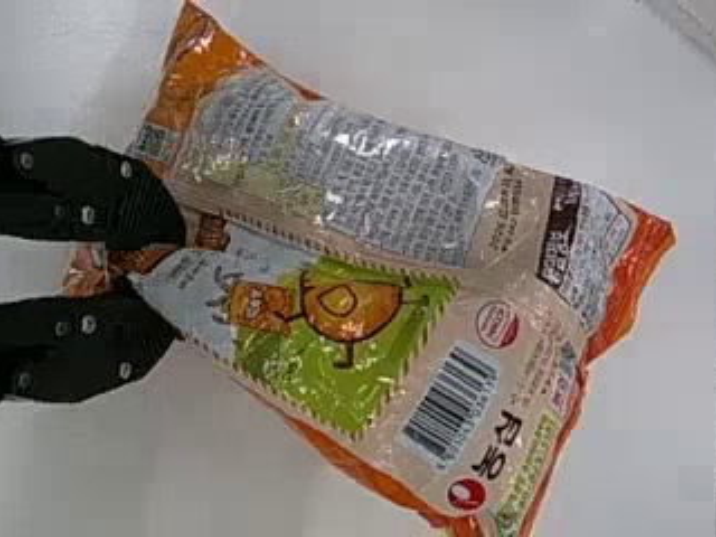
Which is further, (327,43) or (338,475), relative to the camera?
(327,43)

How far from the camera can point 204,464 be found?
0.21 meters

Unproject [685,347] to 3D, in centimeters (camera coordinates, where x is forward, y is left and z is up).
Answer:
(36.3, -23.8, -5.8)

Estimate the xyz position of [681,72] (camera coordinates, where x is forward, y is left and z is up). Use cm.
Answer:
(44.7, -29.0, 17.7)

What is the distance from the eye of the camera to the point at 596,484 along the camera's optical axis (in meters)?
0.30

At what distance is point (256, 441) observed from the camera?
8.58 inches

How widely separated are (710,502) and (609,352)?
12.7cm

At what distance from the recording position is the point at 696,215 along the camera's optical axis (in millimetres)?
406

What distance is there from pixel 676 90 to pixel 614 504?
0.35 meters

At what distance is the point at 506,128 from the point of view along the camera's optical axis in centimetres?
33.4

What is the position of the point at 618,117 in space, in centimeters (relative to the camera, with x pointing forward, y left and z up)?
(39.1, -20.6, 12.0)

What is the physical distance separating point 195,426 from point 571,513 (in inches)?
8.78

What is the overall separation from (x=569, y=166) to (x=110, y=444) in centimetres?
33.2

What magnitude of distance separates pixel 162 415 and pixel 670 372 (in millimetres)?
336

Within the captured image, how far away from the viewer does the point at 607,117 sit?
15.16 inches

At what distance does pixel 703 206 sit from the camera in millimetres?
413

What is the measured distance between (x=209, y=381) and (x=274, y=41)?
187mm

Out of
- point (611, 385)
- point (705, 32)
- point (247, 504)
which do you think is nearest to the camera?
point (247, 504)

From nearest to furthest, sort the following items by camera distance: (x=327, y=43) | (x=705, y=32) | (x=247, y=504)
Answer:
(x=247, y=504)
(x=327, y=43)
(x=705, y=32)

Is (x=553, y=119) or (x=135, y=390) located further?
(x=553, y=119)

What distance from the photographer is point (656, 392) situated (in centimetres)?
33.9

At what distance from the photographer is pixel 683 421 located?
345 mm

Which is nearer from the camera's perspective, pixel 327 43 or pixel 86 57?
pixel 86 57
